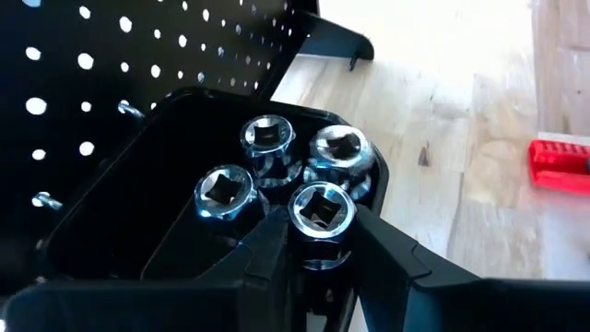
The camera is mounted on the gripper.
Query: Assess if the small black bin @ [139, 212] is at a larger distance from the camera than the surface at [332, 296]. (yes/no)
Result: Yes
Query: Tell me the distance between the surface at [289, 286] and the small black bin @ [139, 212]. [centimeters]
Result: Approx. 8.4 cm
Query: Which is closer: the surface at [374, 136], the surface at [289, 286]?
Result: The surface at [289, 286]
